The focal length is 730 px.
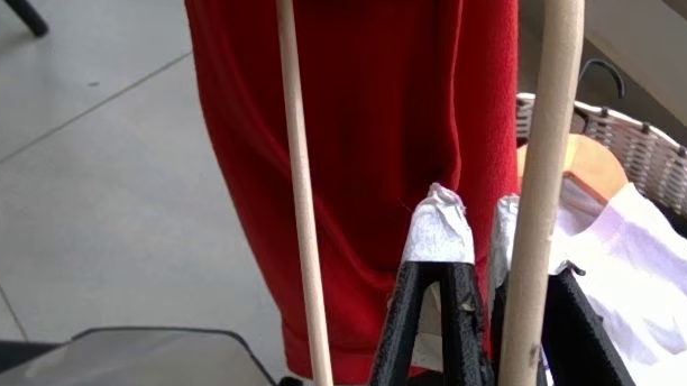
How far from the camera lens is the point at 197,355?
2.265 ft

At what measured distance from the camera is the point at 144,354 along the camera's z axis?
0.699 metres

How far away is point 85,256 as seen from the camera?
1.076m

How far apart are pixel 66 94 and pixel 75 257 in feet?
0.983

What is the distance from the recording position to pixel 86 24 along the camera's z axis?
51.22 inches

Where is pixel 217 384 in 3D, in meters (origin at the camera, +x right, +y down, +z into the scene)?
(-0.115, 0.176, 0.673)

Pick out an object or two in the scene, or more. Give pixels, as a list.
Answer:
- springy hanger (538,174)

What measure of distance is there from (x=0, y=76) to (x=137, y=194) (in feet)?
1.172

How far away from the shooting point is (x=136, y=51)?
125.4 cm

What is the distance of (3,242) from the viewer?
43.56 inches

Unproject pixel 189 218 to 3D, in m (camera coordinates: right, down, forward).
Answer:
(-0.220, 0.038, 1.081)

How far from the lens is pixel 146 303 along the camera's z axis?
102.4 centimetres

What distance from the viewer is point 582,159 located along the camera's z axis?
0.634 meters
